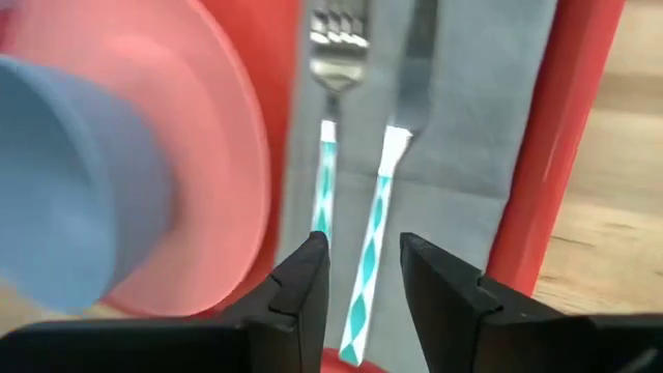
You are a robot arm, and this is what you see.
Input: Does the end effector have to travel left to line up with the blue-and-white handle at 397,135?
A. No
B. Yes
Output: A. No
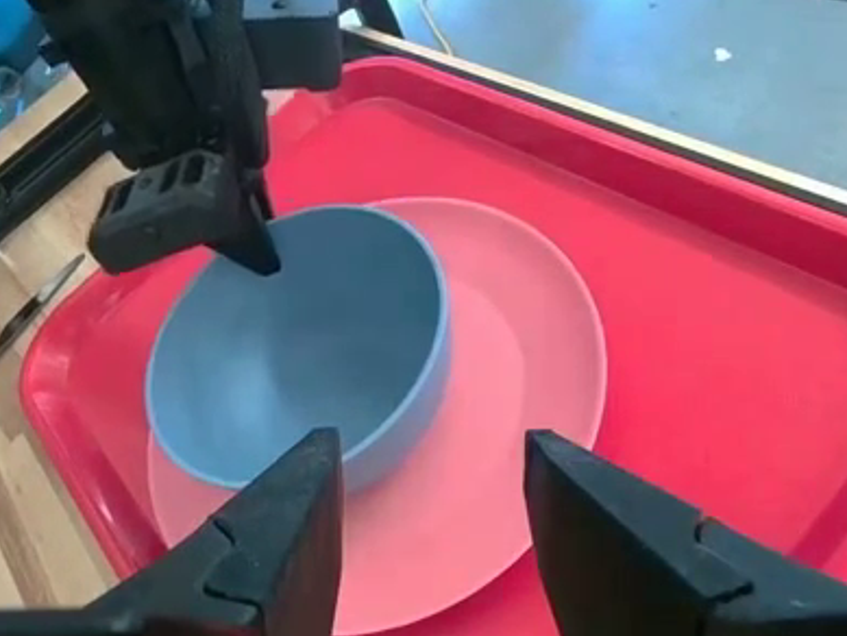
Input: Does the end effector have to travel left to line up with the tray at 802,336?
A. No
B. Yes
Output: A. No
